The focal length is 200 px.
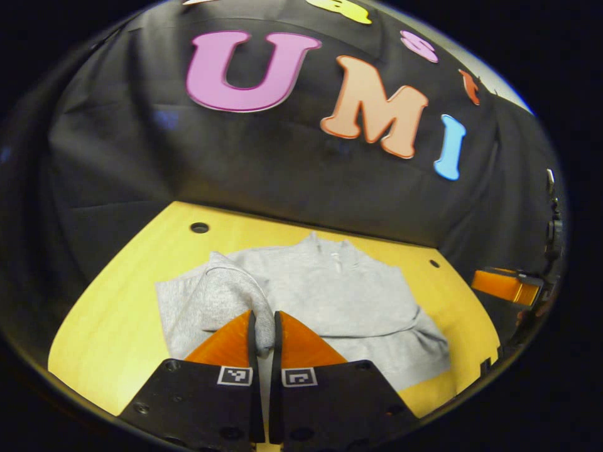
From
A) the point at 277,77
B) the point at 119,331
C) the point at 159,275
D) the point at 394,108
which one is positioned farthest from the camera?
the point at 394,108

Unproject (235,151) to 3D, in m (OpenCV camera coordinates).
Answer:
(-0.159, -0.216, 0.457)

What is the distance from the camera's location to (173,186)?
48.5 centimetres

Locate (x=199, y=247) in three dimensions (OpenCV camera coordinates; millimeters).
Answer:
(-216, 53, 387)

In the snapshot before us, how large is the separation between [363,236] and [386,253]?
0.353 feet

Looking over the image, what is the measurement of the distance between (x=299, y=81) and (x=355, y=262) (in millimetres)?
516

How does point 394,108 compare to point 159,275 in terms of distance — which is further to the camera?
point 394,108

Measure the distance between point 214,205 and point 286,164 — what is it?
249mm

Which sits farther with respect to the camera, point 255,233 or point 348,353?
point 255,233

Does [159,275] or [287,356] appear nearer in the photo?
[287,356]

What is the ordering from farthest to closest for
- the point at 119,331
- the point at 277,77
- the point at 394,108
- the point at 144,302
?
the point at 394,108 > the point at 277,77 > the point at 144,302 > the point at 119,331

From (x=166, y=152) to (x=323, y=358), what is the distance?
590 mm

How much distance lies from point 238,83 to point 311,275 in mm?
526

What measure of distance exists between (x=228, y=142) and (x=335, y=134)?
0.27 meters

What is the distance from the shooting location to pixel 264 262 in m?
0.40

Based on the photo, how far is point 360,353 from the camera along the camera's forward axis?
0.820ft

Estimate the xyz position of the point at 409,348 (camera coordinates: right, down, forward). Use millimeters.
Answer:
(215, 248, 267)

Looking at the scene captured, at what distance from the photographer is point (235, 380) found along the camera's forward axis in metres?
0.06

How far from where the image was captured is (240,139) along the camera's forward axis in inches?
17.28

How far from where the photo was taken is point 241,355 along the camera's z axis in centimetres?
8.0

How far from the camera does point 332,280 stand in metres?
0.41

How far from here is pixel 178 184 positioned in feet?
1.60

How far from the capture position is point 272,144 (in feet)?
1.50
